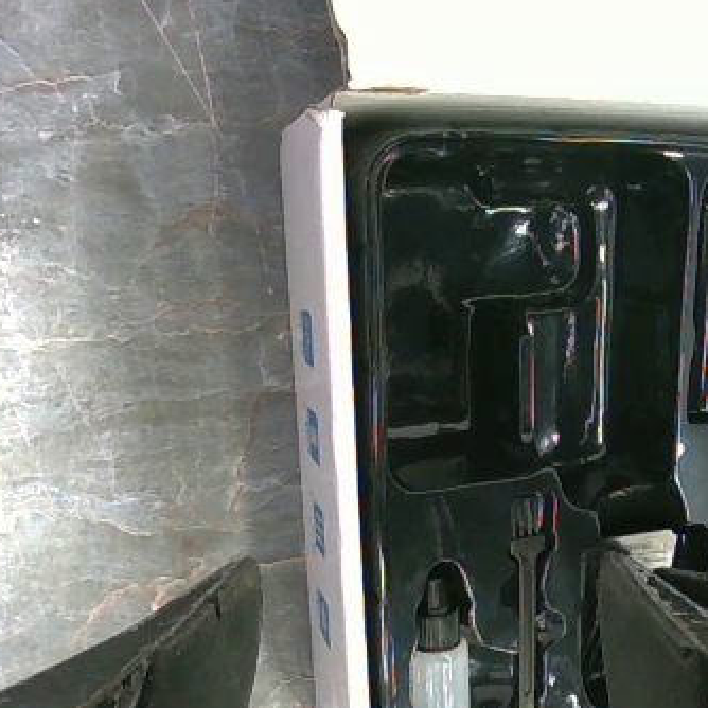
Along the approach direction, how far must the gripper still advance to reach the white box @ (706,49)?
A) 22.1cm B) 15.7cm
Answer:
B)
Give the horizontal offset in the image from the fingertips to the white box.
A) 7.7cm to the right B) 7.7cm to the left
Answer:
A)
